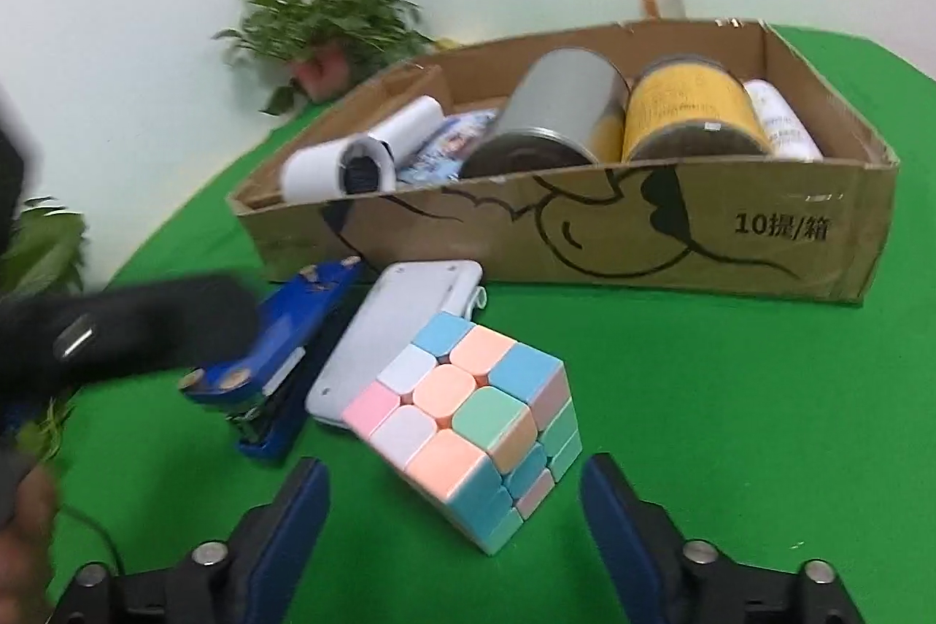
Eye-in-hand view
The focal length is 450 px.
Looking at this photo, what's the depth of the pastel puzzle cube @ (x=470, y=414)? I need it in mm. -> The camera is 144 millimetres from the pastel puzzle cube @ (x=470, y=414).
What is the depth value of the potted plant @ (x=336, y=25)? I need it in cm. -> 78.9 centimetres from the camera.
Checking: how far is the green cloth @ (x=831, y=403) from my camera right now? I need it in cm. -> That's 14.9 centimetres.
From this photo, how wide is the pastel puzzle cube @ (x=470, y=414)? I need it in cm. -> My estimate is 7.9 centimetres.
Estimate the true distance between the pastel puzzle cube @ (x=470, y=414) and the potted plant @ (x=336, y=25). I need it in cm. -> About 100.6 centimetres apart.
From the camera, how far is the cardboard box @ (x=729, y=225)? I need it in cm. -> The cardboard box @ (x=729, y=225) sits about 17.6 centimetres away.
